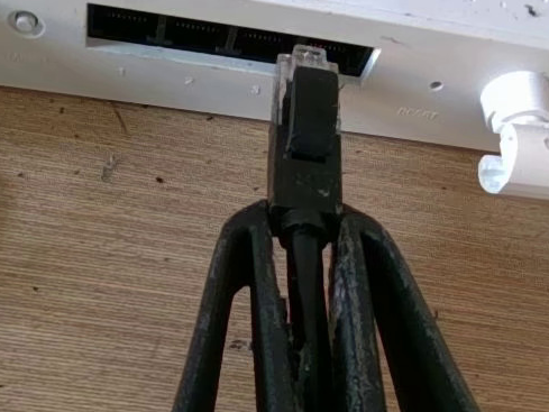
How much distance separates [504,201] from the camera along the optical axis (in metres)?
0.162

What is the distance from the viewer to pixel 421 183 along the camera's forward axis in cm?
15.9

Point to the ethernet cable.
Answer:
[305,126]

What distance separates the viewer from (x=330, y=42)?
0.462ft

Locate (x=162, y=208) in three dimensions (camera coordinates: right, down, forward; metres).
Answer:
(-0.022, 0.001, 0.141)

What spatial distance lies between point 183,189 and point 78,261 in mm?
26

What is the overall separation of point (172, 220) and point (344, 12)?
1.94 inches

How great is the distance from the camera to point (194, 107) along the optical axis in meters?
0.152

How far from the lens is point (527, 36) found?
5.50 inches

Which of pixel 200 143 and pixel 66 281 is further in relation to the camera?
pixel 200 143

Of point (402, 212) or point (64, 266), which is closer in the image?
point (64, 266)

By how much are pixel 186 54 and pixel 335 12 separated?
0.029 metres

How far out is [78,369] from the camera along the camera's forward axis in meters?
0.121

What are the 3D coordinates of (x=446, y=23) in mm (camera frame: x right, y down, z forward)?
(31, -33, 137)

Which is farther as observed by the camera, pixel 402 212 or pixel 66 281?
pixel 402 212

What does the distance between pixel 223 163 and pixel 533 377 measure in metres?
0.074

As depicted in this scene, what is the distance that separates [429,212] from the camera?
0.155 meters

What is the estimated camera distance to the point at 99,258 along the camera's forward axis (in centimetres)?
13.3
